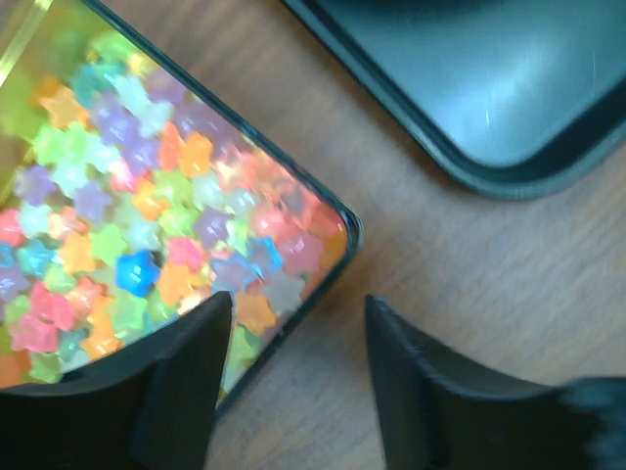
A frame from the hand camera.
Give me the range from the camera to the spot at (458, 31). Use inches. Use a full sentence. The depth of the spot at (458, 31) is 6.8 in.
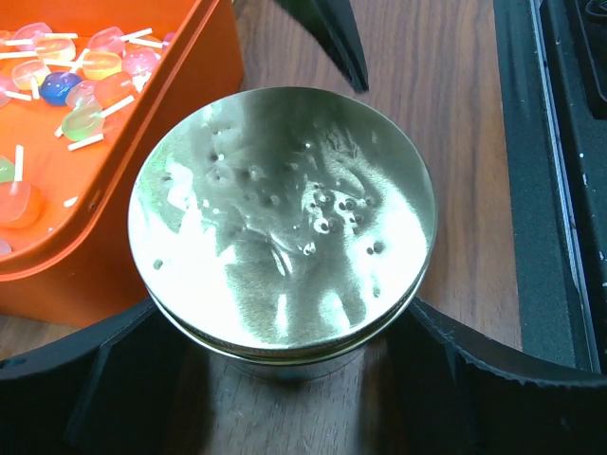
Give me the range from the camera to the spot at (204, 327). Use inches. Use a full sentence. The depth of the spot at (204, 327) is 3.2 in.
